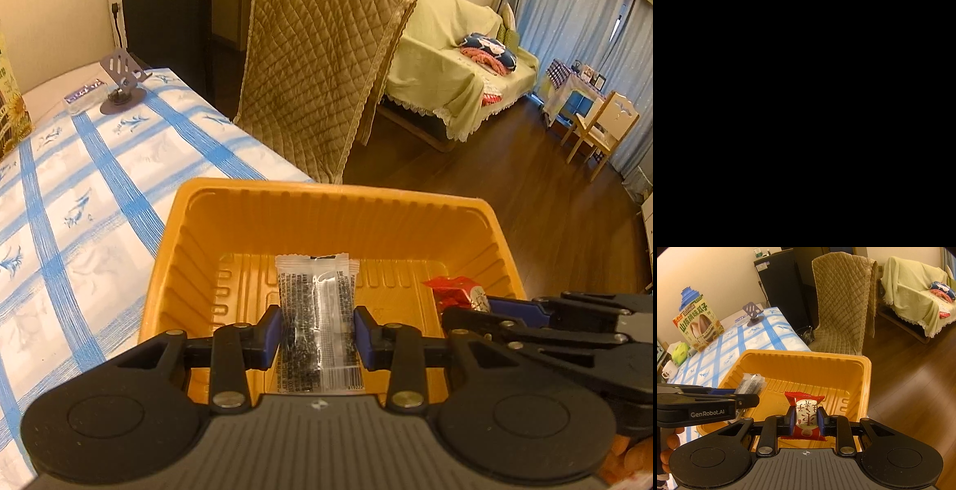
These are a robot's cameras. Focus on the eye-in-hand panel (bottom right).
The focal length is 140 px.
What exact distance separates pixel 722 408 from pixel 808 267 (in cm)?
329.7

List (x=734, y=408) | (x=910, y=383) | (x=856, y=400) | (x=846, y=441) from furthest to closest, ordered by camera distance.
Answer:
(x=910, y=383), (x=856, y=400), (x=734, y=408), (x=846, y=441)

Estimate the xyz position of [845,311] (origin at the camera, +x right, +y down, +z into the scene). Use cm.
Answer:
(21.4, -35.1, 67.8)

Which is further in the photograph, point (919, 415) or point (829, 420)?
point (919, 415)

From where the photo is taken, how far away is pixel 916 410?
0.827 metres

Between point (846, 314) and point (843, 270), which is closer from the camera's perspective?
point (843, 270)

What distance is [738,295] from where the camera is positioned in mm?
1024

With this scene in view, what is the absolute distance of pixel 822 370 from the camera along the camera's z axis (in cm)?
24.7

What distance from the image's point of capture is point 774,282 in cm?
83.1

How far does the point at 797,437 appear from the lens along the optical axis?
12.4 centimetres

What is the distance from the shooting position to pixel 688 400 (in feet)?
0.277

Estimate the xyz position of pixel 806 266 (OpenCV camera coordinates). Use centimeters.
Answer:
(1.4, -240.8, 238.7)

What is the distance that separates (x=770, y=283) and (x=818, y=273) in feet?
1.208

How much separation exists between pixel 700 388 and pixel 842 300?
29.08 inches

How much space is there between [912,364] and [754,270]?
1.727m

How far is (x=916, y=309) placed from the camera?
3.423ft

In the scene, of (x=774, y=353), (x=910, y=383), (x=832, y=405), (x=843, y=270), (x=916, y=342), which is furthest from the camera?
(x=916, y=342)

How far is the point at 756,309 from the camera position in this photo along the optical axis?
0.535 metres

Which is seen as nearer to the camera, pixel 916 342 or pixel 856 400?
pixel 856 400

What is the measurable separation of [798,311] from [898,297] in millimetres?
1219

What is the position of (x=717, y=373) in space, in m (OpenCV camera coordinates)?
(-0.291, -0.010, 0.399)

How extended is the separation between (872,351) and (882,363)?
19.3cm

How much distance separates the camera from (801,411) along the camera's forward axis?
135 millimetres
